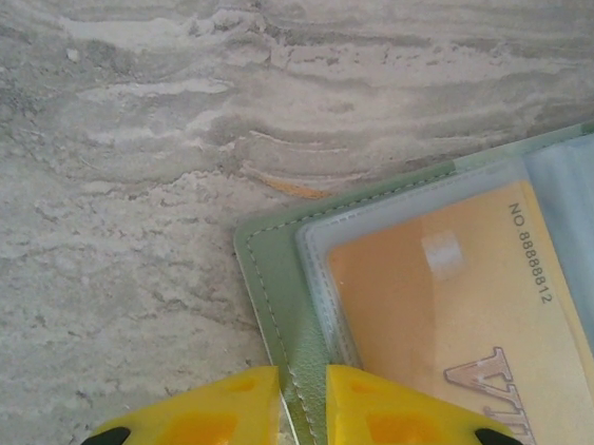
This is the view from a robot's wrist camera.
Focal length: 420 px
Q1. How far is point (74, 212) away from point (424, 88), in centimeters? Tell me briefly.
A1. The actual distance between point (74, 212) and point (424, 88) is close to 9.1 centimeters.

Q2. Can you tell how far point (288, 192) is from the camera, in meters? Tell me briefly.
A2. In camera coordinates, point (288, 192) has a depth of 0.100 meters.

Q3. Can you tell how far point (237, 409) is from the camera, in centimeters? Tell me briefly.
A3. Seen from the camera, point (237, 409) lies at a depth of 6.9 centimeters.

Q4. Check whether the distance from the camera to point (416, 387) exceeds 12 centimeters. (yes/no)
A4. No.

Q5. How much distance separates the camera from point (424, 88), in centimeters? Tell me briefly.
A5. In this image, the depth of point (424, 88) is roughly 11.0 centimeters.

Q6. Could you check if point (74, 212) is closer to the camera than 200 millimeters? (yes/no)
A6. Yes.

